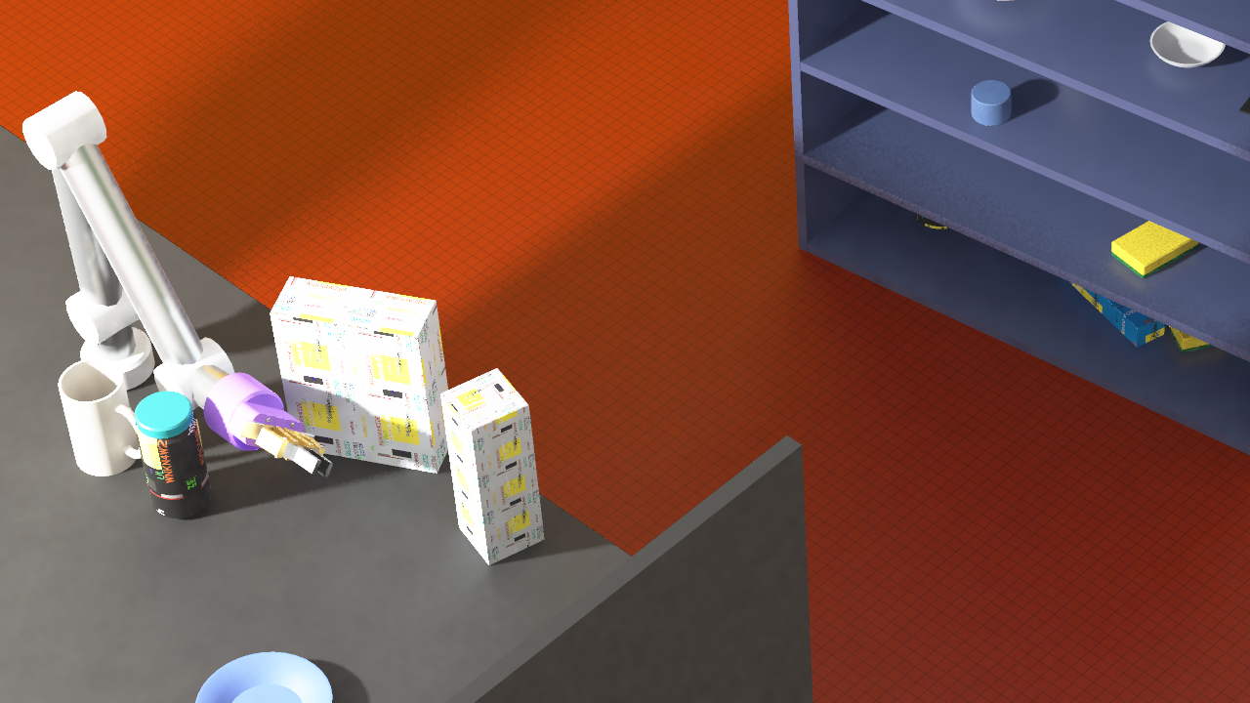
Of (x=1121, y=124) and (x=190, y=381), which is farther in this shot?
(x=1121, y=124)

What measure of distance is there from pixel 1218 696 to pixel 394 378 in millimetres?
1438

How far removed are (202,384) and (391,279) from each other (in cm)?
156.8

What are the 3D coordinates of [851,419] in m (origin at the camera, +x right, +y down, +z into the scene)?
(0.325, 0.098, 5.194)

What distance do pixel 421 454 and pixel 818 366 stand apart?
143.2 centimetres

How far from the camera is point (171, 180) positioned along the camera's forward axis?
5676 mm

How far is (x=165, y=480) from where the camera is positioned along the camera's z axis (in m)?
3.88

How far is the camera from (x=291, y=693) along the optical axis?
3732mm

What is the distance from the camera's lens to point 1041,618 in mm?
4895

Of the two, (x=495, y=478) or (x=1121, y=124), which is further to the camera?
(x=1121, y=124)

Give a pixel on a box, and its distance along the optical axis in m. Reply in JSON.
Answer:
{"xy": [363, 371], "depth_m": 3.876}

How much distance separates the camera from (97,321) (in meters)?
4.00

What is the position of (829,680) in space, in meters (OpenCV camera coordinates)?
(0.274, 0.440, 4.840)

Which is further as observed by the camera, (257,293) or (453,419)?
(257,293)

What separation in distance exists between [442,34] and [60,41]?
0.64 m

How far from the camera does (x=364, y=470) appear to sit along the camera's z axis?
3967 mm

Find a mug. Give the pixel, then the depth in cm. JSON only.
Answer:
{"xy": [99, 417], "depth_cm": 392.5}

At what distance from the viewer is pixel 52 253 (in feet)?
13.98

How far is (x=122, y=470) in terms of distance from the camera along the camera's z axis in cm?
398.8
